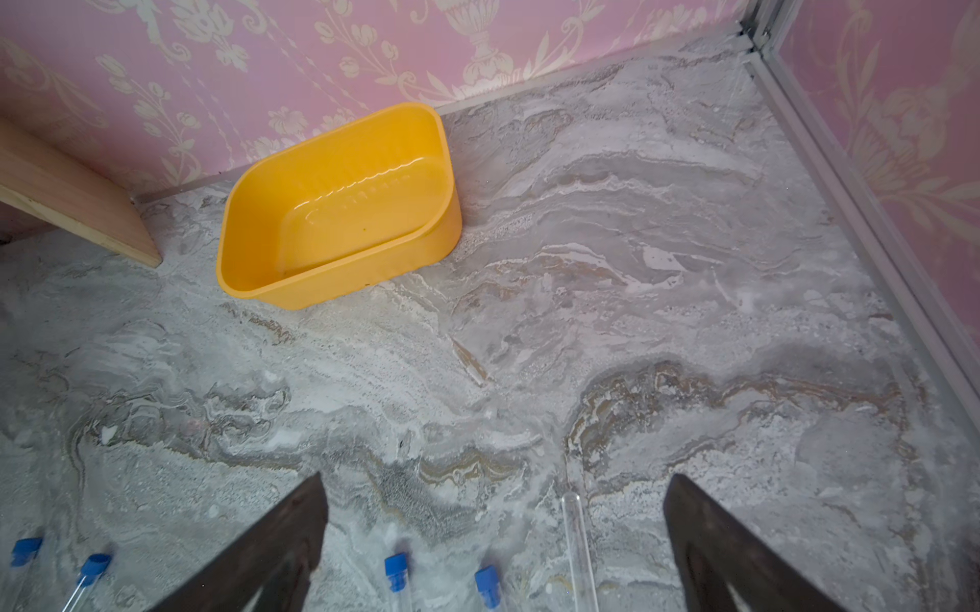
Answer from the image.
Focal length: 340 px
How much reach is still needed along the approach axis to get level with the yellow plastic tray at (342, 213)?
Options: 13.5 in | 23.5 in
13.5 in
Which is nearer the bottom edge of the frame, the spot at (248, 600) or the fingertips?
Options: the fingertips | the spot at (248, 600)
the spot at (248, 600)
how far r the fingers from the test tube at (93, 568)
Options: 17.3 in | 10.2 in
17.3 in
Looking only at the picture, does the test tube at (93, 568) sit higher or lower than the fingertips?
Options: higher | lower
lower
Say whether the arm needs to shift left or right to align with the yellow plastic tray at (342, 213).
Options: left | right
left
